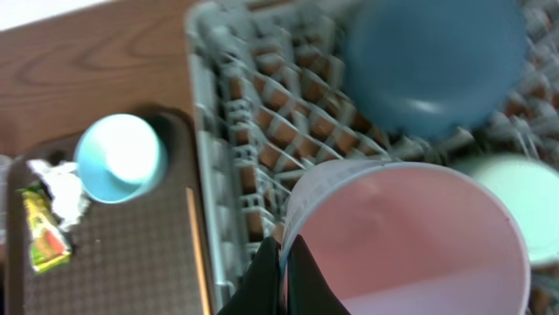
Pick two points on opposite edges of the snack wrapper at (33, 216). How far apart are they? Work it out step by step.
Physical span: about 12.5 cm
Edge pixels: (22, 190), (55, 266)
Span in pixels = sqrt((55 - 22)^2 + (266 - 190)^2) = 83 px
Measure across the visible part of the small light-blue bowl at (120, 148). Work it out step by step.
Physical span: about 12.3 cm
Edge pixels: (79, 174), (160, 140)
Span in pixels = sqrt((160 - 79)^2 + (174 - 140)^2) = 88 px
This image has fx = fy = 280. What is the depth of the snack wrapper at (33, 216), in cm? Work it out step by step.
Depth = focal length * physical span / span in pixels = 280 * 12.5 / 83 = 42.2 cm
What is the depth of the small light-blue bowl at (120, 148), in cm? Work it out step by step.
Depth = focal length * physical span / span in pixels = 280 * 12.3 / 88 = 39.1 cm
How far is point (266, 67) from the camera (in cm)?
41.7
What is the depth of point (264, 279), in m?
0.065
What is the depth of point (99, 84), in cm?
46.3
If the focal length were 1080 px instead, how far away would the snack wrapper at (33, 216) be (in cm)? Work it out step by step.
Depth = focal length * physical span / span in pixels = 1080 * 12.5 / 83 = 162.7 cm
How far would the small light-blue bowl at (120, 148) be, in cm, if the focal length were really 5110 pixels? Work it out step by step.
Depth = focal length * physical span / span in pixels = 5110 * 12.3 / 88 = 714.2 cm
